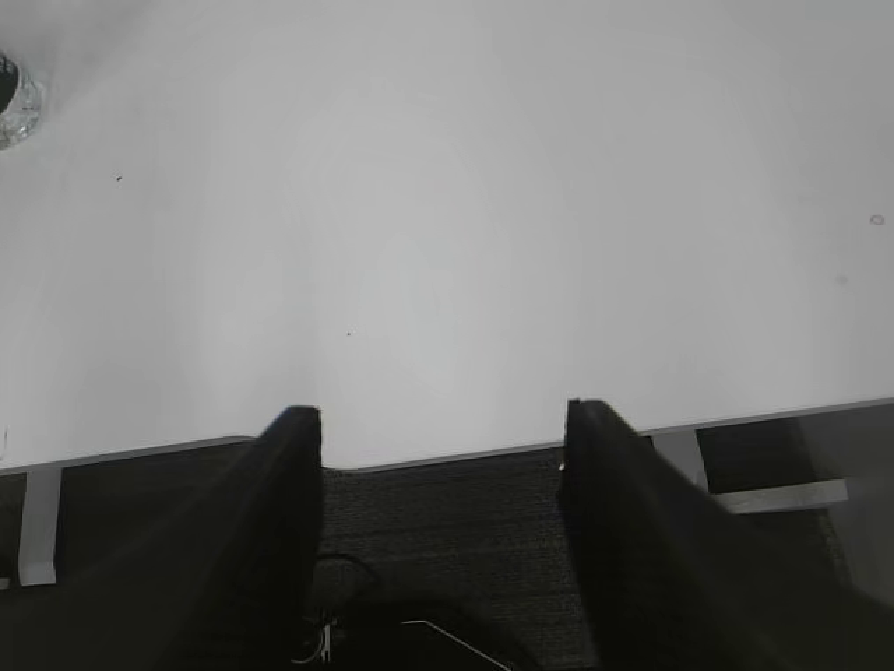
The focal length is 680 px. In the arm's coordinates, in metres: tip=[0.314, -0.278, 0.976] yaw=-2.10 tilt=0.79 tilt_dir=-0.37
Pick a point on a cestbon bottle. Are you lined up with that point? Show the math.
Cestbon bottle: pixel (16, 98)
Spot straight below the gripper: (533, 546)
Gap right in the picture ≈ -0.269 m
Gap up in the picture ≈ 0.233 m
Picture right, in the arm's axes = (cos(yaw), sin(yaw)) = (cos(-2.10), sin(-2.10)) = (-0.505, -0.863)
Picture up, in the arm's axes = (-sin(yaw), cos(yaw)) = (0.863, -0.505)
Move = gap right * picture right + gap up * picture up = -0.269 * (-0.505, -0.863) + 0.233 * (0.863, -0.505) = (0.337, 0.114) m
Target = tip + move = (0.314, -0.278) + (0.337, 0.114) = (0.651, -0.164) m
Length of the move = sqrt(0.337^2 + 0.114^2) = 0.356 m
Lined up (within 0.02 m)? 0.356 >= 0.02, so no
